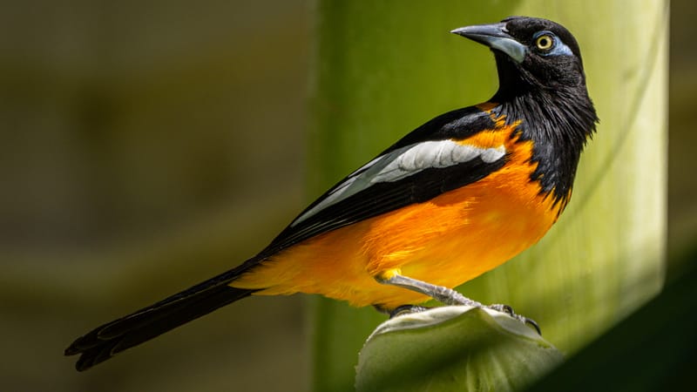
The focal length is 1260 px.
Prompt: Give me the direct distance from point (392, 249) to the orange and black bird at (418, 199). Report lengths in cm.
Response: 2.0 cm.

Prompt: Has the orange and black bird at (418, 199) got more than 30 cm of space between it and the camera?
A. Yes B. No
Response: A.

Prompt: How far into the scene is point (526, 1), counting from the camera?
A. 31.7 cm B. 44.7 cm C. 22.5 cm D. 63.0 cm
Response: B.

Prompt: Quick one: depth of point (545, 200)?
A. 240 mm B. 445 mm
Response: B.

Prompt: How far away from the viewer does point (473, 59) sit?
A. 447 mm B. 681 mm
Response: A.

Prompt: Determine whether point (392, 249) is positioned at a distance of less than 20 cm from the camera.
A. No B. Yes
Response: A.

